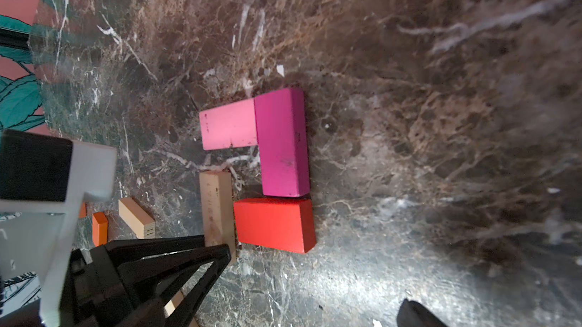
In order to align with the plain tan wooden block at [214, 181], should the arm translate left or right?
The answer is left.

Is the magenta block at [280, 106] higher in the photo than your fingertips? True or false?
True.

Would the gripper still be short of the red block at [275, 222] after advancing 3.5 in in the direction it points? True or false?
false

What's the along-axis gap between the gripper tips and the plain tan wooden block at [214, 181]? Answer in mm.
108 mm from the fingertips.

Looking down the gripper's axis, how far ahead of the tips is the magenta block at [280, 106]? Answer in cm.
The magenta block at [280, 106] is 8.1 cm ahead.

